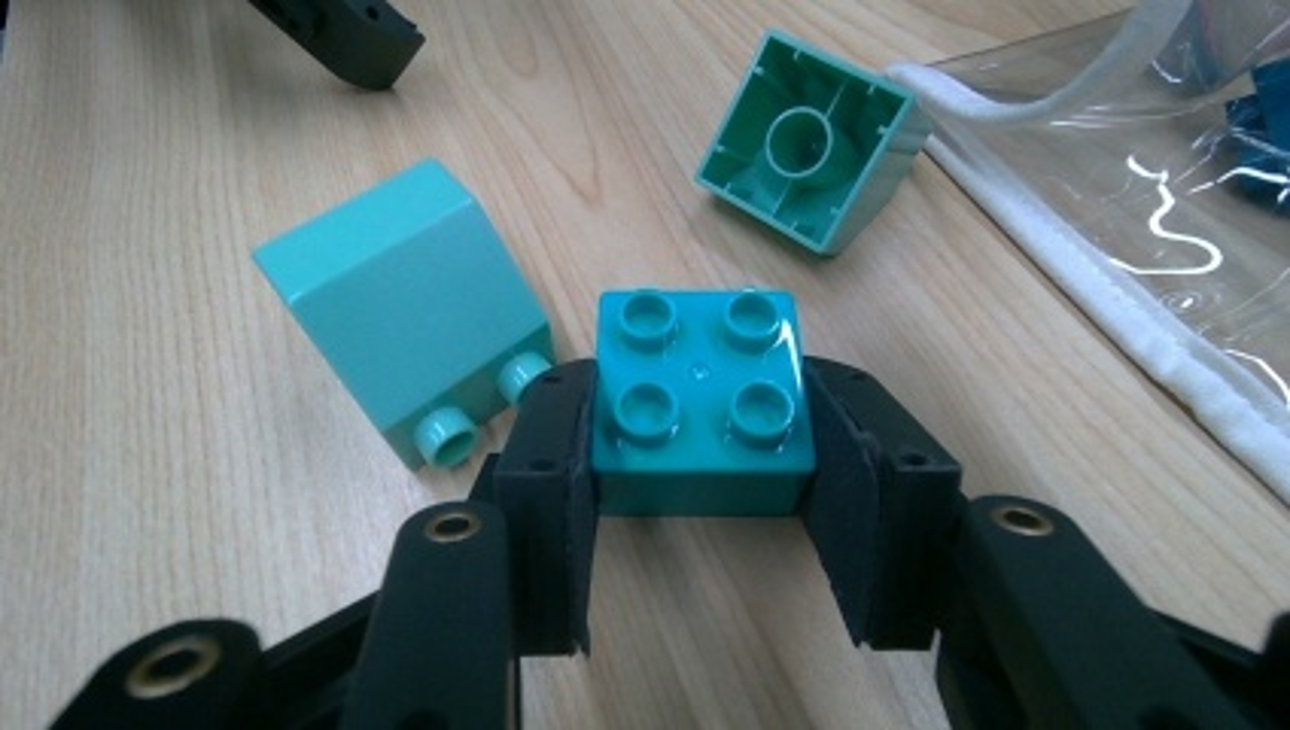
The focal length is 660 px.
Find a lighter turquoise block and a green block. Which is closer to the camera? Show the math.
Lighter turquoise block: at (400, 302), depth: about 9.8 cm
Green block: at (804, 141), depth: about 13.0 cm
Depths: 9.8 < 13.0
Answer: lighter turquoise block
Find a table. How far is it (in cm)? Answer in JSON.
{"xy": [181, 500], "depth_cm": 10.9}
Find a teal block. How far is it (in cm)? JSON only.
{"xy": [701, 399], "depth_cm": 8.8}
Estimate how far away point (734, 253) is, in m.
0.137
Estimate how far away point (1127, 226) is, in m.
0.138
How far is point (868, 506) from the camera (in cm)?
7.0
